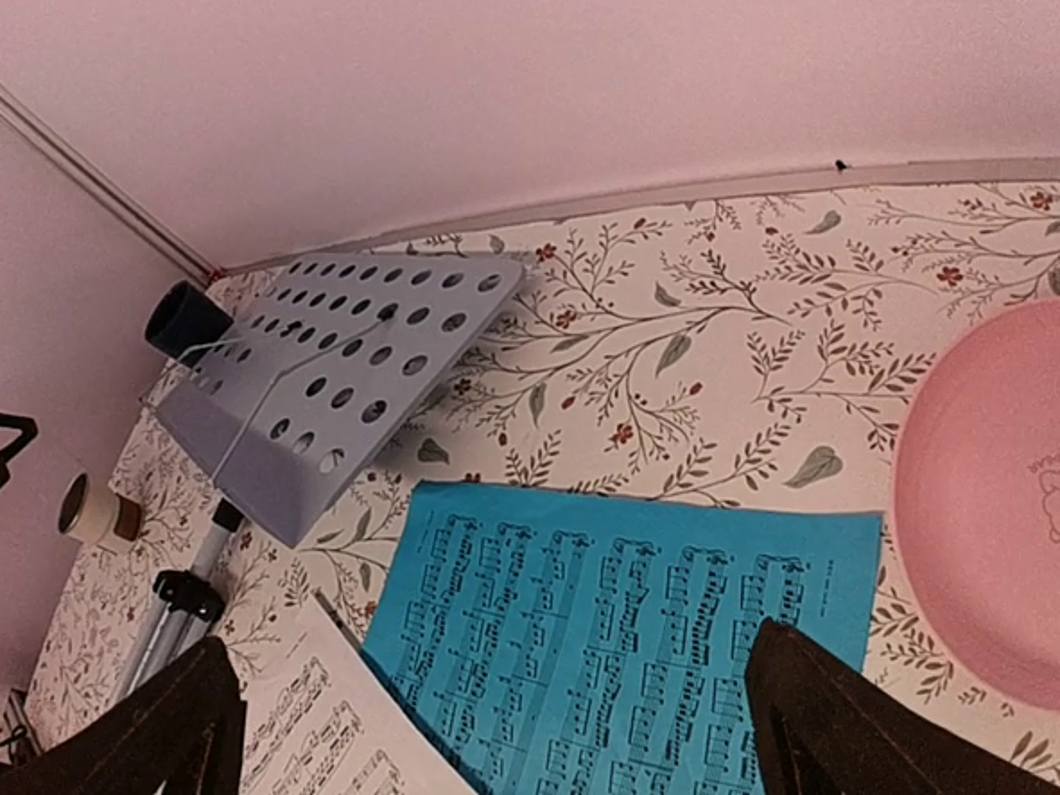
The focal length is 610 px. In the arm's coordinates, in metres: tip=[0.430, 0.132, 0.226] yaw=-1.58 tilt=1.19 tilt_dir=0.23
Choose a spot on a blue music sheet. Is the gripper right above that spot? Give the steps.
Blue music sheet: pixel (560, 634)
Going straight down, the gripper lands at: (732, 720)
Offset right in the picture ≈ -0.086 m
Offset up in the picture ≈ 0.062 m
Picture right, in the arm's axes = (cos(yaw), sin(yaw)) = (cos(-1.58), sin(-1.58)) = (-0.009, -1.000)
Picture up, in the arm's axes = (-sin(yaw), cos(yaw)) = (1.000, -0.009)
Move = offset right × picture right + offset up × picture up = -0.086 × (-0.009, -1.000) + 0.062 × (1.000, -0.009) = (0.063, 0.085) m
Target = tip + move = (0.430, 0.132) + (0.063, 0.085) = (0.493, 0.217) m
Distance to move = √(0.063² + 0.085²) = 0.106 m
Lined up (within 0.02 m)? 0.106 ≥ 0.02, so no
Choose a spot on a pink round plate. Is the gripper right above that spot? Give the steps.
Pink round plate: pixel (978, 453)
Going straight down, the gripper lands at: (732, 720)
Offset right in the picture ≈ 0.149 m
Offset up in the picture ≈ 0.087 m
Picture right, in the arm's axes = (cos(yaw), sin(yaw)) = (cos(-1.58), sin(-1.58)) = (-0.009, -1.000)
Picture up, in the arm's axes = (-sin(yaw), cos(yaw)) = (1.000, -0.009)
Move = offset right × picture right + offset up × picture up = 0.149 × (-0.009, -1.000) + 0.087 × (1.000, -0.009) = (0.086, -0.150) m
Target = tip + move = (0.430, 0.132) + (0.086, -0.150) = (0.516, -0.018) m
Distance to move = √(0.086² + (-0.150)²) = 0.173 m
Lined up (within 0.02 m)? 0.173 ≥ 0.02, so no
